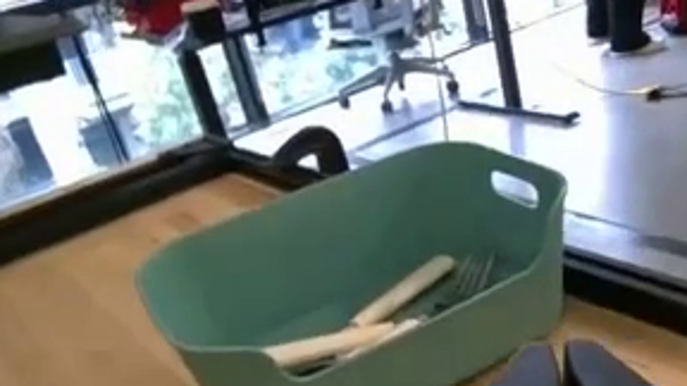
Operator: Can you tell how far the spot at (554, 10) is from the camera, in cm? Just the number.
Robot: 495.0
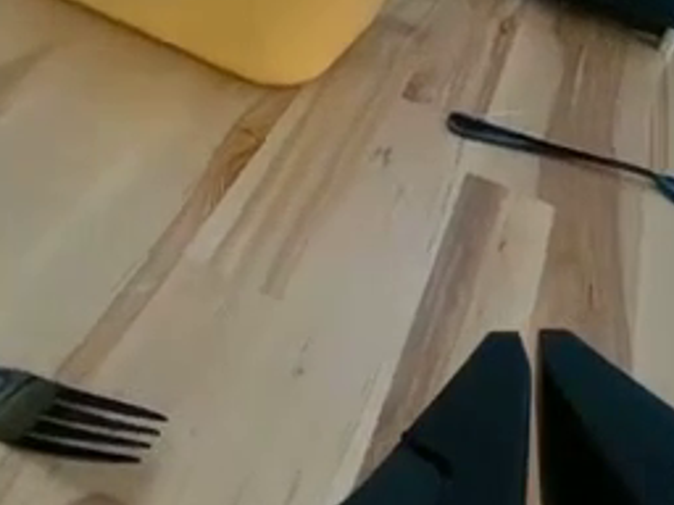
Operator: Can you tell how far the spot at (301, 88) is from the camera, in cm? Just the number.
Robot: 41.6
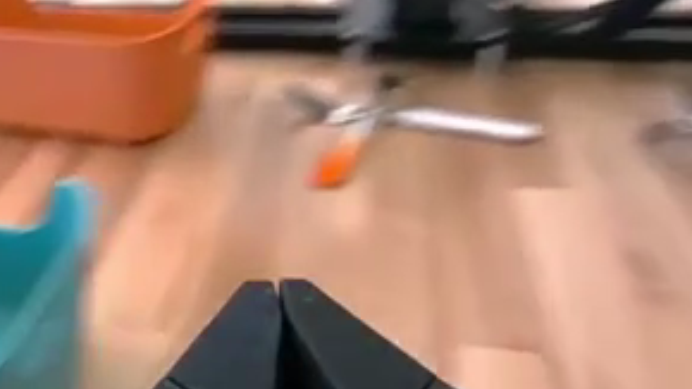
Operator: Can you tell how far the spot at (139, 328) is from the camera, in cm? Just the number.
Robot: 35.9
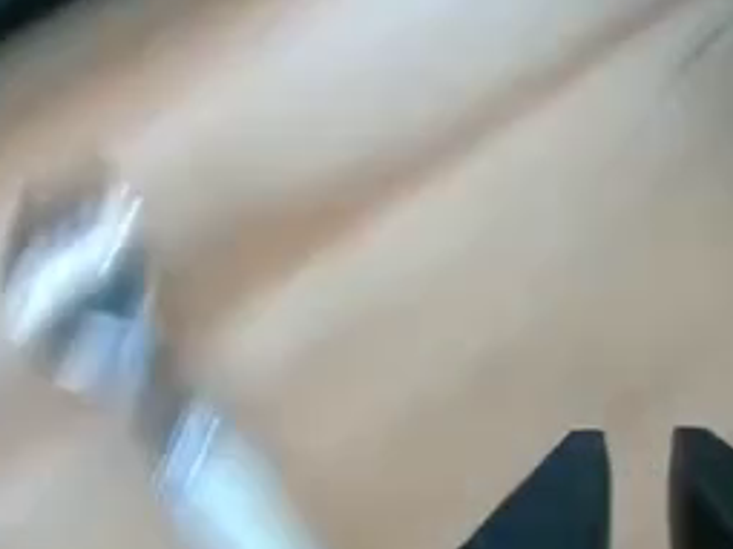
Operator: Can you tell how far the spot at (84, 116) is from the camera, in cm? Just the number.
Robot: 25.1
